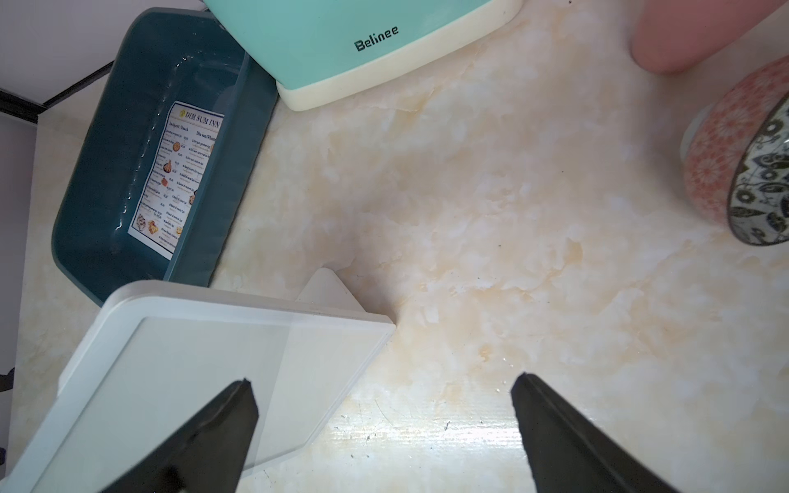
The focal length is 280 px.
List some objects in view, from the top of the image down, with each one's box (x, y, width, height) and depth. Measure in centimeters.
- mint green toaster: [205, 0, 318, 111], 27.6 cm
- dark teal plastic bin: [52, 9, 225, 296], 41.9 cm

